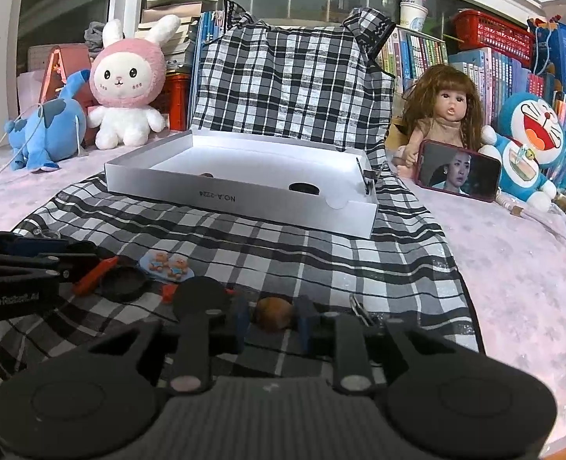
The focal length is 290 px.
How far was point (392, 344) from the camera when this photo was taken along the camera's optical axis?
0.073 metres

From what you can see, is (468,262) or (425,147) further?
(425,147)

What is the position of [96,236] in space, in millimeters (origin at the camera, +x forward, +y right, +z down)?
(221, -166, 6)

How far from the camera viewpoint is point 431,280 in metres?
0.209

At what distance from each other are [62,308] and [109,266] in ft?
0.163

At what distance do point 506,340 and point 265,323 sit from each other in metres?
0.181

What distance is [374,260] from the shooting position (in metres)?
0.239

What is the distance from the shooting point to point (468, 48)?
50.8 centimetres

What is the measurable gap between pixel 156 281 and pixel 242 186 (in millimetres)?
122

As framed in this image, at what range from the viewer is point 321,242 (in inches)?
9.93

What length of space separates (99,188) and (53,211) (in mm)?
71

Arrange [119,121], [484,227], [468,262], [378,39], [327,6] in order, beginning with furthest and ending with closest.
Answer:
[327,6]
[119,121]
[378,39]
[484,227]
[468,262]

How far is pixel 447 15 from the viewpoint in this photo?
24.37 inches

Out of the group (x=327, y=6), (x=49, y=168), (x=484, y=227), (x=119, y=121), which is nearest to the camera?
(x=484, y=227)

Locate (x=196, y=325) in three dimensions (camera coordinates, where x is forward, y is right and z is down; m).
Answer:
(0.083, -0.026, 0.029)

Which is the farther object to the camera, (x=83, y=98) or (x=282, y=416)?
(x=83, y=98)

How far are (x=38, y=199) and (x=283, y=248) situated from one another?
326 millimetres

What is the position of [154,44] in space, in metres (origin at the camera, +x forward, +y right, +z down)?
(0.459, -0.255, -0.376)

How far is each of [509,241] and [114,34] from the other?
2.609ft

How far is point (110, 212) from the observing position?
0.263m

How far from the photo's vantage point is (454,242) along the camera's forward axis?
28.2cm

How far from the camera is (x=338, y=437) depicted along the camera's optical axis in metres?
0.041

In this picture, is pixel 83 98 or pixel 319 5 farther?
pixel 319 5
